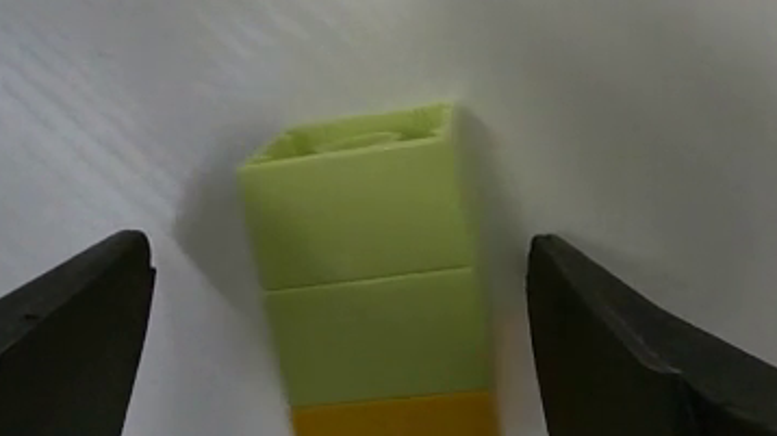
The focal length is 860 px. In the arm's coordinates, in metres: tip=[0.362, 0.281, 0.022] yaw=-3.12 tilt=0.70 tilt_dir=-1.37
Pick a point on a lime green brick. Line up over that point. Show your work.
Lime green brick: at (404, 335)
Where the gripper would land: (335, 252)
Error right in the image ≈ 0.015 m
Error up in the image ≈ -0.003 m
Image right, in the arm's axes = (cos(yaw), sin(yaw)) = (cos(-3.12), sin(-3.12)) = (-1.000, -0.022)
Image up, in the arm's axes = (-sin(yaw), cos(yaw)) = (0.022, -1.000)
Move = error right × image right + error up × image up = 0.015 × (-1.000, -0.022) + (-0.003) × (0.022, -1.000) = (-0.015, 0.003) m
New position = tip + move = (0.362, 0.281) + (-0.015, 0.003) = (0.347, 0.284) m
Length of the move = √((-0.015)² + 0.003²) = 0.015 m
Lined up already (within 0.02 m)? 0.015 < 0.02, so yes
